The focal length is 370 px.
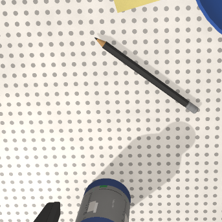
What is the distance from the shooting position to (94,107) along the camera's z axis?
1.356ft

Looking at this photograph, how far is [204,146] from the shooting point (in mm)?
416

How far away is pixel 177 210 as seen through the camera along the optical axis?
17.71 inches

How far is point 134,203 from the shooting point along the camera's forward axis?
1.485 feet

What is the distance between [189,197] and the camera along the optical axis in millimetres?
441

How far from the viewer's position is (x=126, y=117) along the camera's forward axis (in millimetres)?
413

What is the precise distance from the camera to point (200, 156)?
421 mm

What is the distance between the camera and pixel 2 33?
0.395 meters

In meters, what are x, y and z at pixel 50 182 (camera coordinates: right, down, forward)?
(-0.071, 0.084, 0.454)

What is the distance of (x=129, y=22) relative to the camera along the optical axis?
375mm
